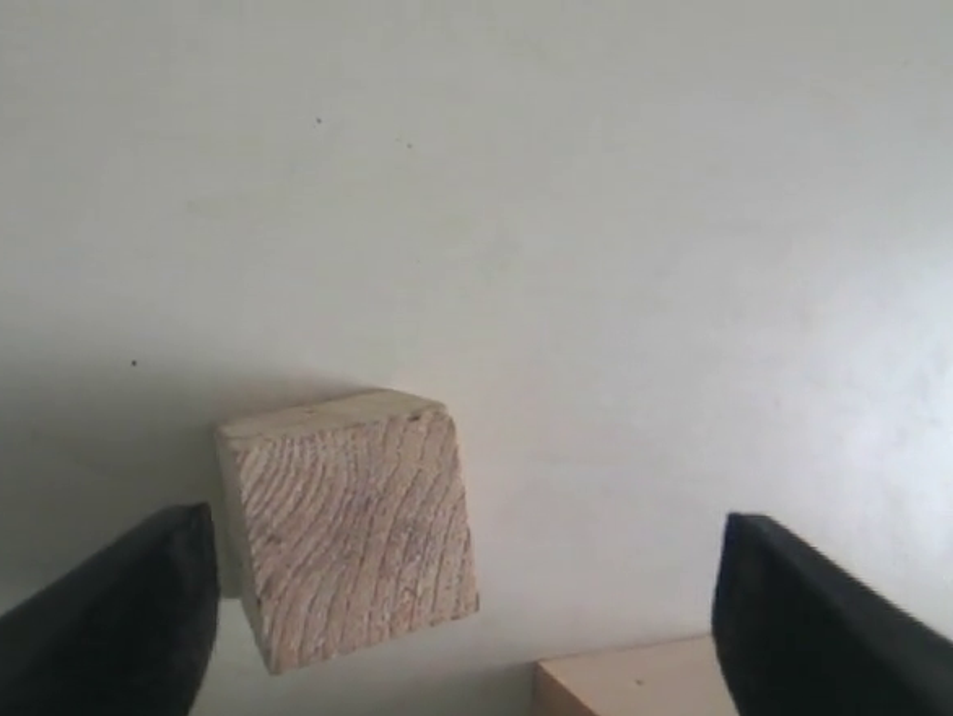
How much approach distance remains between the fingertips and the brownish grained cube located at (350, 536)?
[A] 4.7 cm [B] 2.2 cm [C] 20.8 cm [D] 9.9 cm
[A] 4.7 cm
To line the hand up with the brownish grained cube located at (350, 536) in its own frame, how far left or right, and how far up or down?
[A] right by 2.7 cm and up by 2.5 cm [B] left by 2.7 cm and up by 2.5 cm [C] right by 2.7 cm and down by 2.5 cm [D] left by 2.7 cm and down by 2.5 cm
[D] left by 2.7 cm and down by 2.5 cm
